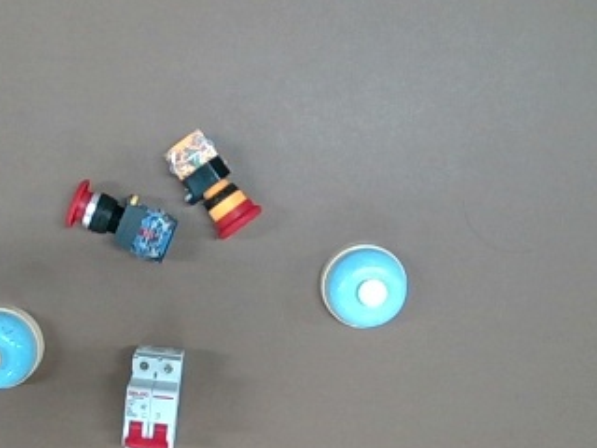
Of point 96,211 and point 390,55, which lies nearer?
point 96,211

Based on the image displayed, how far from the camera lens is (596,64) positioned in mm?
567

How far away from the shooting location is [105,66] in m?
0.53

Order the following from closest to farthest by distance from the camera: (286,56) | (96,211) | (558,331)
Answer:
(96,211) < (286,56) < (558,331)

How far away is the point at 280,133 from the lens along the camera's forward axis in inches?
21.61

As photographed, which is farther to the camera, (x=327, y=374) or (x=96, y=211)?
(x=327, y=374)

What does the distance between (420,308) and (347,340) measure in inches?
2.40

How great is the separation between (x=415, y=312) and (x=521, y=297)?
0.270 ft

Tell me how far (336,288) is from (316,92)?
14.6 cm

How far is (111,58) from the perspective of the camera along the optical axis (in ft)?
1.75

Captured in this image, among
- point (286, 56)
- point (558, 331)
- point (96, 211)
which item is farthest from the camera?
point (558, 331)

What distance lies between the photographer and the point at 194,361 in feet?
1.82

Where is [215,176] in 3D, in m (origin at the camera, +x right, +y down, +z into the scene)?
(-0.060, -0.034, 0.521)

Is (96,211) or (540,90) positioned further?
(540,90)

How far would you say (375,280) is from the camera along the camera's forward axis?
0.52 metres

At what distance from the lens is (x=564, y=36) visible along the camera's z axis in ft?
1.85

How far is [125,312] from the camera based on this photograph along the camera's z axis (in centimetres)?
54.7

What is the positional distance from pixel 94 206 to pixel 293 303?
168 mm

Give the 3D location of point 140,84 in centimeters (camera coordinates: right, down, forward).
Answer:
(-11.8, -10.3, 53.6)

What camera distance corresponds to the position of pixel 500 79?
1.843 ft

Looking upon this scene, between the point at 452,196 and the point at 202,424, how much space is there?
0.857 feet

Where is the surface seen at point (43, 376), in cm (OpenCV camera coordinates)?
(-20.0, 12.0, 54.4)

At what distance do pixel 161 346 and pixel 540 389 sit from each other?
29.9 cm
